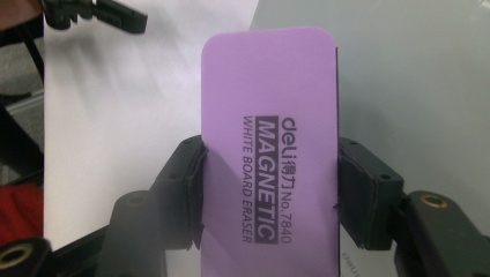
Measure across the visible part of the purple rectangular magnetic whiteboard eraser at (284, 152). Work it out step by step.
True size ~ 4.0 cm
Endpoints: (209, 152), (336, 152)
Apparent size = 336 - 209 = 127 px
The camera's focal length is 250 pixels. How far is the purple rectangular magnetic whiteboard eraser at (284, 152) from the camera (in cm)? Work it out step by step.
Depth = focal length * true size / apparent size = 250 * 4.0 / 127 = 7.9 cm
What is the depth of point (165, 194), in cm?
6.7
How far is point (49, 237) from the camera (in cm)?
18.9
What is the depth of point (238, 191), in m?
0.080
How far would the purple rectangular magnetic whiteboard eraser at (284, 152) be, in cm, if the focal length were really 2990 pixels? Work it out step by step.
Depth = focal length * true size / apparent size = 2990 * 4.0 / 127 = 94.2 cm
